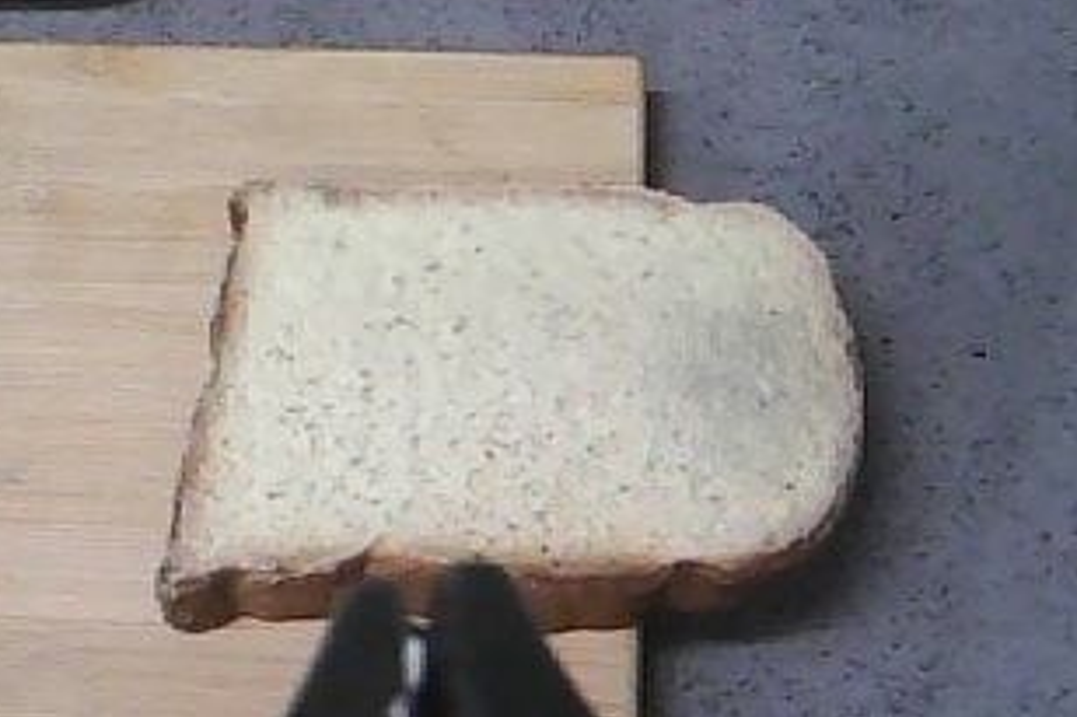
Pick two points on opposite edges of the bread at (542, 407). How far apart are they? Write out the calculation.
Actual span ≈ 13.5 cm
Endpoints: (201, 407), (858, 407)
Span in pixels = 858 − 201 = 657 px
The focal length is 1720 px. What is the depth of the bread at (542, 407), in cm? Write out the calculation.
Distance = focal length × actual span / span in pixels = 1720 × 13.5 / 657 = 35.3 cm
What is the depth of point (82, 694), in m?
0.334
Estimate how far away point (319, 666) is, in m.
0.099
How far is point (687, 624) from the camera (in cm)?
35.4
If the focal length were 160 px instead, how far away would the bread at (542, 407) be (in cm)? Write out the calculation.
Distance = focal length × actual span / span in pixels = 160 × 13.5 / 657 = 3.3 cm
